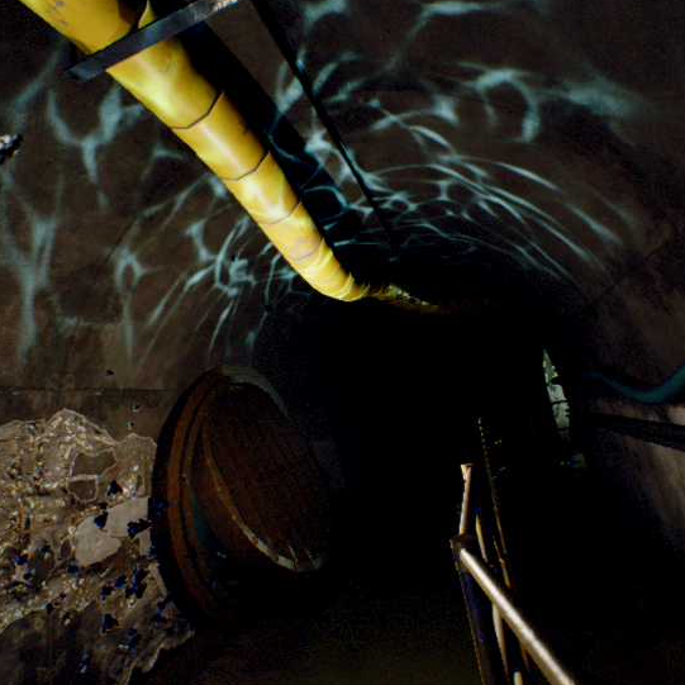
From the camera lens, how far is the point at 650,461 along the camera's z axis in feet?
12.0

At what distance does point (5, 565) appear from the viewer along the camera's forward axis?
9.32 ft

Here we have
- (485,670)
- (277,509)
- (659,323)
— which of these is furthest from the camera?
(277,509)

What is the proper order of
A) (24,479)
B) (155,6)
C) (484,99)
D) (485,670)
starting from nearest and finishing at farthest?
(485,670)
(155,6)
(484,99)
(24,479)

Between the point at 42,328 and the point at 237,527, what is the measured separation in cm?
253

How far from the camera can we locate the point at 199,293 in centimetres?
446

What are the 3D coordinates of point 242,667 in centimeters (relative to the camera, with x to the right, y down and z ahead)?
(-102, 329, 426)

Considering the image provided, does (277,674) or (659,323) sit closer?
(659,323)

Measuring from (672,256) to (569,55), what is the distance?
47.5 inches

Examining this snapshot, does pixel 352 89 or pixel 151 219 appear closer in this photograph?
pixel 352 89

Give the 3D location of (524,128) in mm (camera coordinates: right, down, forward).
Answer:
(1135, -1340, 2480)

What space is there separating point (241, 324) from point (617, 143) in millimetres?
4450

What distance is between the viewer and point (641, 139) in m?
1.89

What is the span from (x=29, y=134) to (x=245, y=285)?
277cm

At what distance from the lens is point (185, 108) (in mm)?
2125

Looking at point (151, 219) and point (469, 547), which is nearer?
point (469, 547)

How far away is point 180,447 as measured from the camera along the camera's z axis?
4.30 metres

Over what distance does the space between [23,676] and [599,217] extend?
4955 millimetres

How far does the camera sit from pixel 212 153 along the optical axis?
242 centimetres

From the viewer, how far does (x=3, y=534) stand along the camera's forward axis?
2.85 metres

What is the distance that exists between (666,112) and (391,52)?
1482 mm

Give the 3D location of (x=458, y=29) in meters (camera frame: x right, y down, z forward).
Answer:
(0.60, -1.62, 2.03)

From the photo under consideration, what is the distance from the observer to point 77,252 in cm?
311
